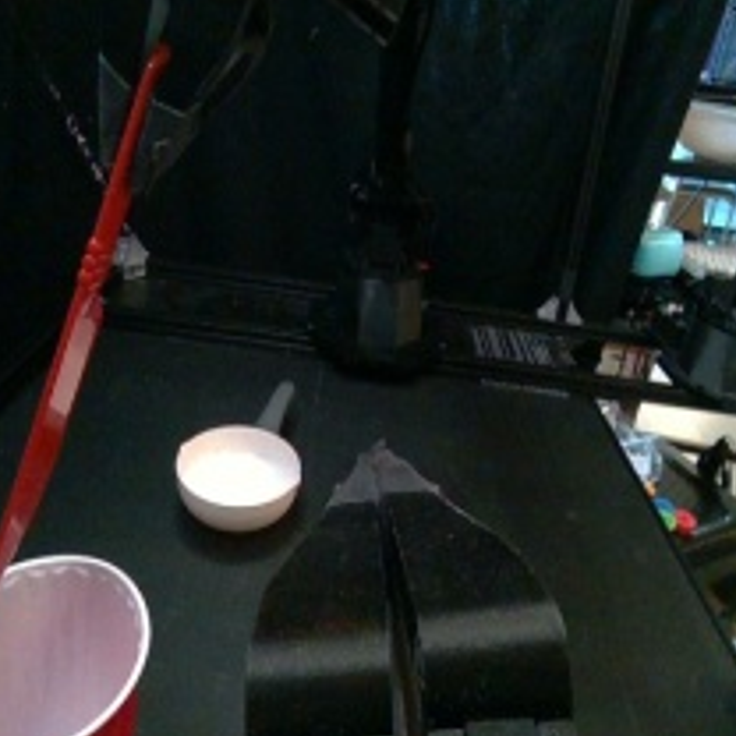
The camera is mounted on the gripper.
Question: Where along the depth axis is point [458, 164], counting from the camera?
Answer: The range from the camera to point [458, 164] is 91.6 cm.

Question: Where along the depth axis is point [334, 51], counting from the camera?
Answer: The range from the camera to point [334, 51] is 86.3 cm.

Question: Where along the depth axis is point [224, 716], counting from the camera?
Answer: The range from the camera to point [224, 716] is 36.7 cm.

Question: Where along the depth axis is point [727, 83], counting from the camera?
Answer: The range from the camera to point [727, 83] is 103.0 cm.

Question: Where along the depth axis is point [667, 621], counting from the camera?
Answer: The range from the camera to point [667, 621] is 47.9 cm.

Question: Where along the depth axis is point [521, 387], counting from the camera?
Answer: The range from the camera to point [521, 387] is 77.7 cm.

